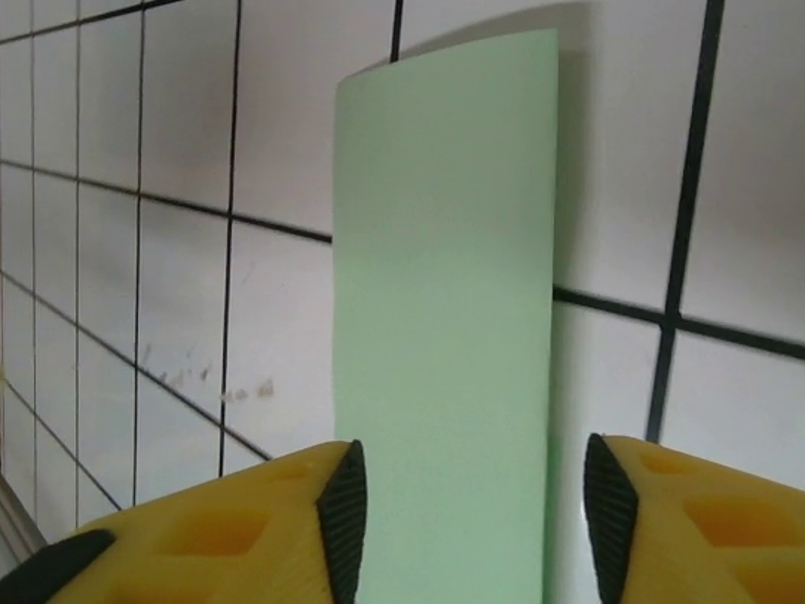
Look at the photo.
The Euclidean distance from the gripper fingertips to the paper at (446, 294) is 0.090 m.
